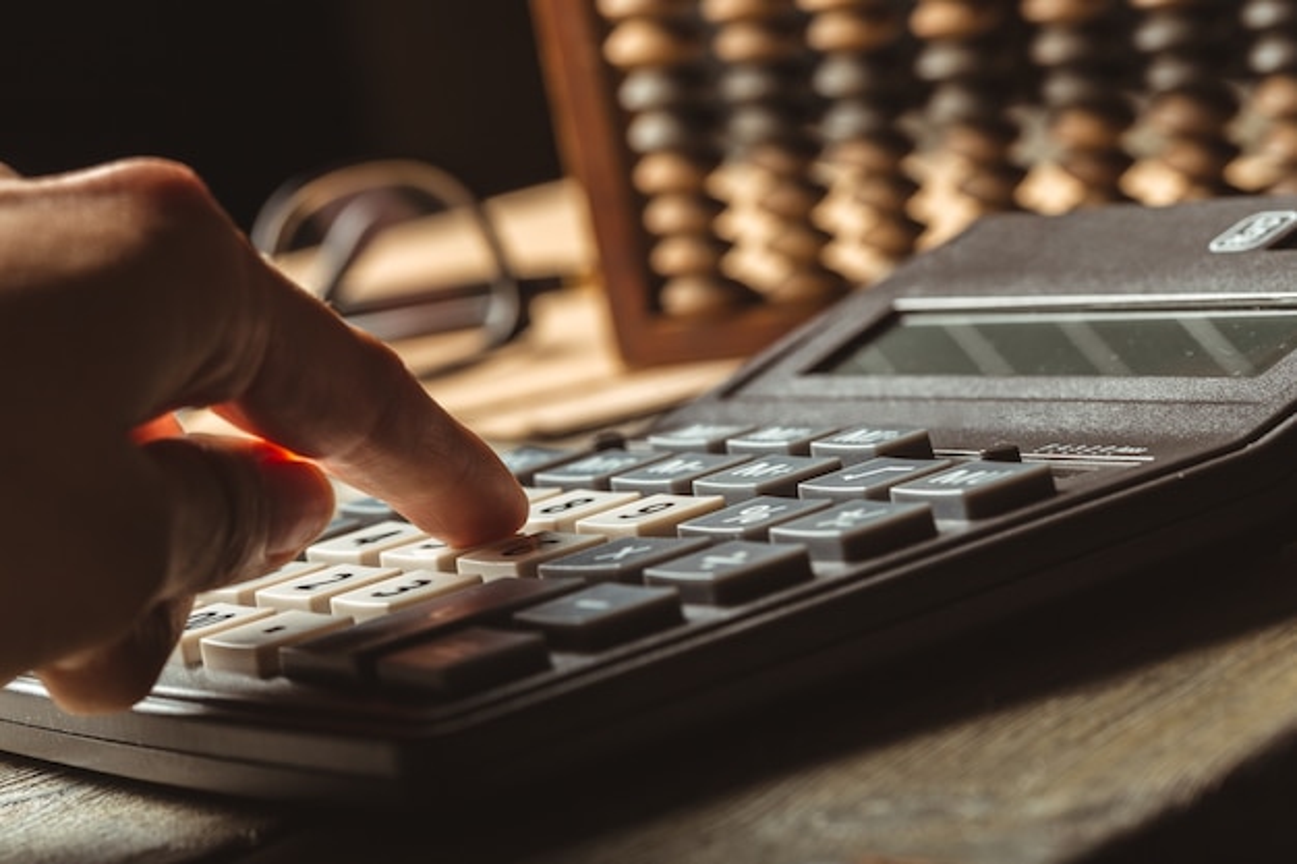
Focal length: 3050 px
What is the depth value of the dark gray calculator key at pixel 413,628? Answer: around 317 millimeters
What is the depth value of pixel 274,701? Answer: around 312 millimeters
What is the depth value of the white calculator key at pixel 398,593? Answer: around 339 millimeters
